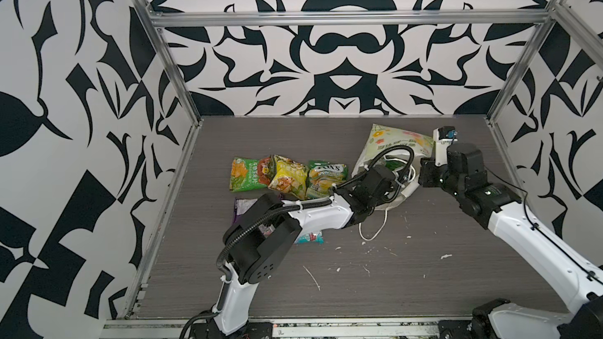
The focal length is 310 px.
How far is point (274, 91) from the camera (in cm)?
118.7
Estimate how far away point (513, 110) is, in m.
1.161
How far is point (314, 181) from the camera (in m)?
1.007
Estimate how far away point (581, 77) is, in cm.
84.8
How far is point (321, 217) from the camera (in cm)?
59.7
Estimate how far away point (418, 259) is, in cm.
87.9
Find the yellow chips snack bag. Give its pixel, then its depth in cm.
(290, 176), 97.8 cm
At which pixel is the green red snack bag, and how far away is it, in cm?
(247, 174), 102.4 cm
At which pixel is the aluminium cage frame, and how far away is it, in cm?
(595, 49), 76.6 cm
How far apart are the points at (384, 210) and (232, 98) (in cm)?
72.4
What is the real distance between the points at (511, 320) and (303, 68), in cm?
91.7
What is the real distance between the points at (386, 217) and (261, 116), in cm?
65.9
